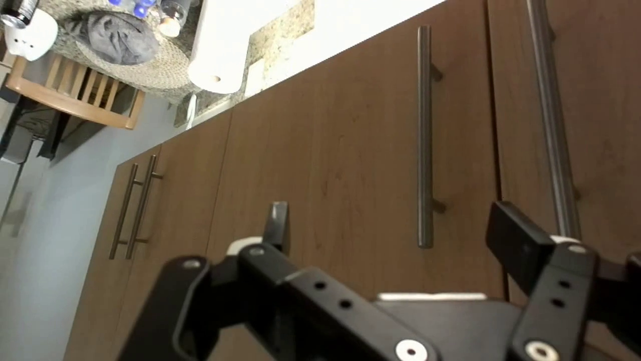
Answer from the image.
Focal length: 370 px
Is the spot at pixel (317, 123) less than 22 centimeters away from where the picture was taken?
No
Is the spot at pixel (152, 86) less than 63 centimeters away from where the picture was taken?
No
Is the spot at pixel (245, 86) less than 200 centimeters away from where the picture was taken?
Yes
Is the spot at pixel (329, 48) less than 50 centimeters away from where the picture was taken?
No
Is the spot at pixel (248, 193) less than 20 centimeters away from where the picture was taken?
No
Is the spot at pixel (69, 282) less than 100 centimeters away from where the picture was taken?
No
